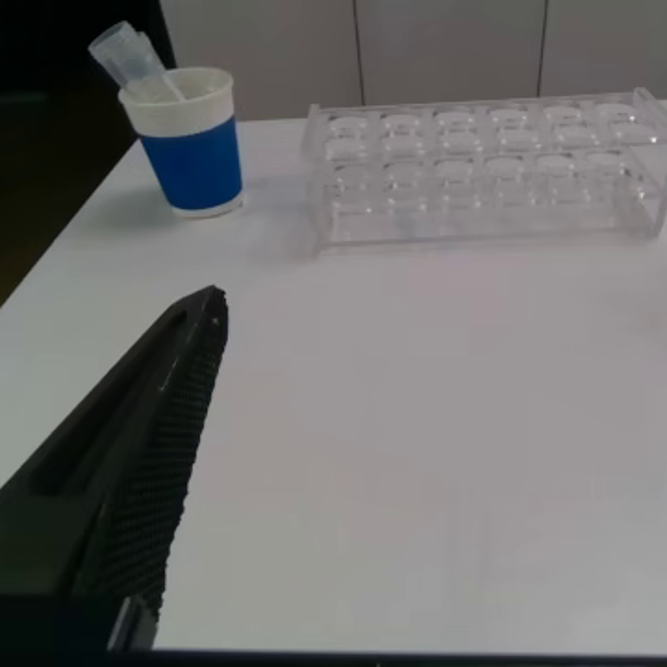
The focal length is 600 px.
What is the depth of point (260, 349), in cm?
34.1
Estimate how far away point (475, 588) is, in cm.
22.9
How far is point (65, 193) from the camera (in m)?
2.177
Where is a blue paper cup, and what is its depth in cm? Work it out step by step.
Pixel: (184, 128)
Opposite edges: (168, 72), (225, 211)
Span in the image = sqrt((225 - 168)^2 + (211 - 72)^2) = 150 px
Physical span: about 10.7 cm
Depth = focal length * physical span / span in the image = 600 * 10.7 / 150 = 42.8 cm
